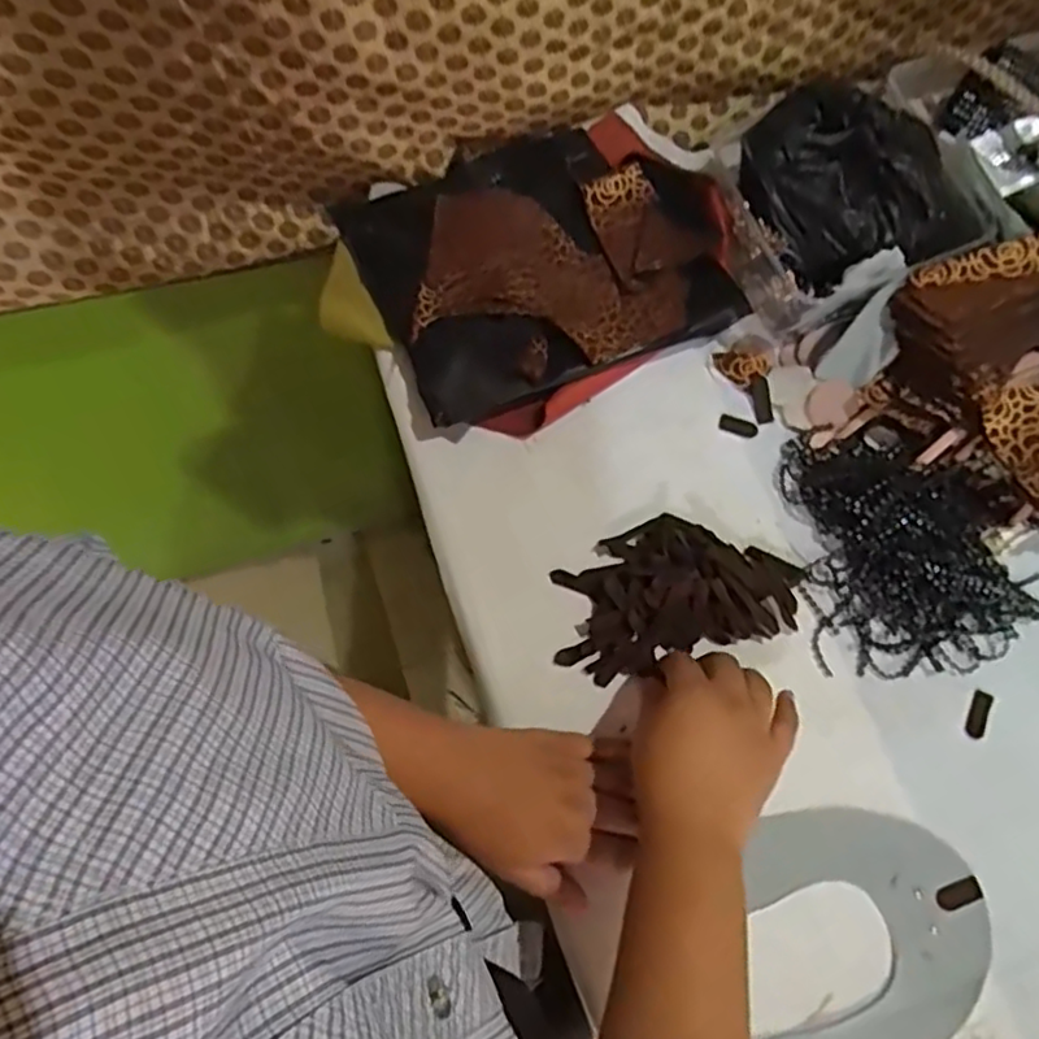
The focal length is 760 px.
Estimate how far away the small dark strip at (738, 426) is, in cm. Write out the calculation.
Endpoints: (718, 420), (758, 432)
True span ≈ 3.0 cm
Span in pixels = √((758 - 718)² + (432 - 420)²) = 42 px
Distance = focal length · true span / span in pixels = 760 · 3.0 / 42 = 54.3 cm
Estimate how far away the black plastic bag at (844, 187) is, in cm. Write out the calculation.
Endpoints: (823, 80), (823, 294)
True span ≈ 14.8 cm
Span in pixels = 294 - 80 = 214 px
Distance = focal length · true span / span in pixels = 760 · 14.8 / 214 = 52.6 cm
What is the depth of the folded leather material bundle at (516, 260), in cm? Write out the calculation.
Endpoints: (384, 327), (721, 196)
True span ≈ 27.1 cm
Span in pixels = √((721 - 384)² + (327 - 196)²) = 362 px
Distance = focal length · true span / span in pixels = 760 · 27.1 / 362 = 56.9 cm
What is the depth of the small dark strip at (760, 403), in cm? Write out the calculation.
Endpoints: (755, 375), (765, 424)
True span ≈ 3.7 cm
Span in pixels = √((765 - 755)² + (424 - 375)²) = 50 px
Distance = focal length · true span / span in pixels = 760 · 3.7 / 50 = 56.2 cm
